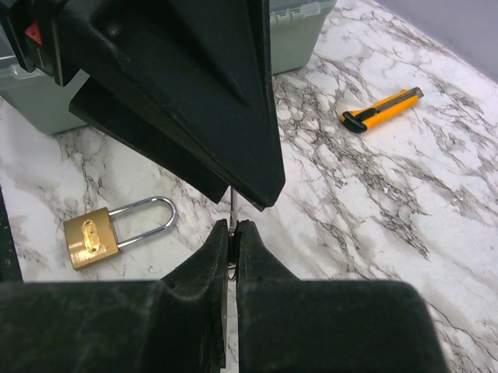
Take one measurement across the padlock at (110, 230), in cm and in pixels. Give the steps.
True span ≈ 11.3 cm
Endpoints: (68, 247), (174, 205)
Apparent span = sqrt((174 - 68)^2 + (247 - 205)^2) = 114 px
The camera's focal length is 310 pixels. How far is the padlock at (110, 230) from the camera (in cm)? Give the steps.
Depth = focal length * true span / apparent span = 310 * 11.3 / 114 = 30.7 cm
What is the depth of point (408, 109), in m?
0.453
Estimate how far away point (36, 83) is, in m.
0.310
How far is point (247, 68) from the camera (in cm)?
9.9
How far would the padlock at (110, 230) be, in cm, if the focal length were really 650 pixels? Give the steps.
Depth = focal length * true span / apparent span = 650 * 11.3 / 114 = 64.4 cm
